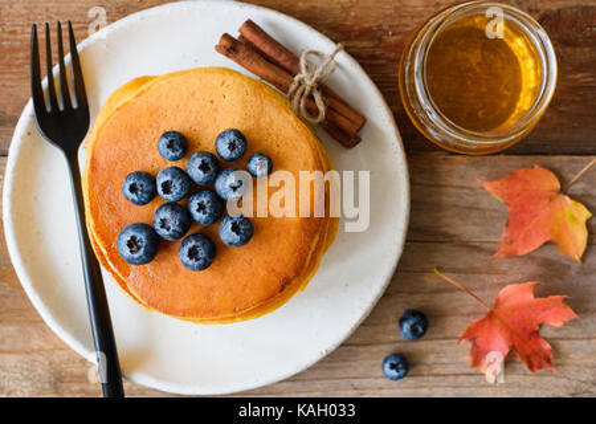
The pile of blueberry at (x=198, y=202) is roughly 3 inches across.
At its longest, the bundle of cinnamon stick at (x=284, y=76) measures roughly 3 inches.
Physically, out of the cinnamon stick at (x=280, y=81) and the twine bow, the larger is the cinnamon stick.
